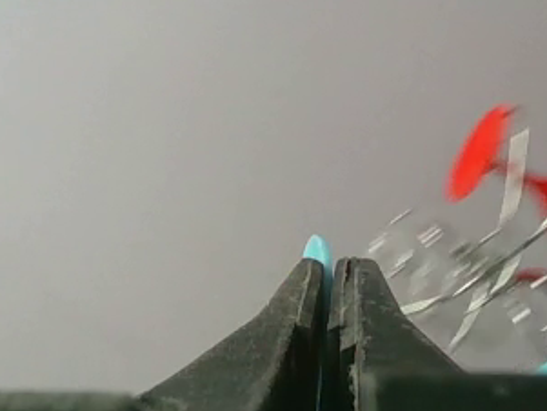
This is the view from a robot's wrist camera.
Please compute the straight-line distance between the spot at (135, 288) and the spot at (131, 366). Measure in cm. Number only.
10.9
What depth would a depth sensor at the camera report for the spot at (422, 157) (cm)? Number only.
69.6
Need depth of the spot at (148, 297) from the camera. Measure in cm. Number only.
81.2
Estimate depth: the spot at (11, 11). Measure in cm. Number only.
68.3
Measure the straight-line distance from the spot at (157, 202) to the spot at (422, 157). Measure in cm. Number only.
27.5
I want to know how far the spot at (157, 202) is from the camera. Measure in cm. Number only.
75.6
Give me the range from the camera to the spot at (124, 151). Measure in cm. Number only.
73.4
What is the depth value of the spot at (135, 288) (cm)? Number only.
80.8
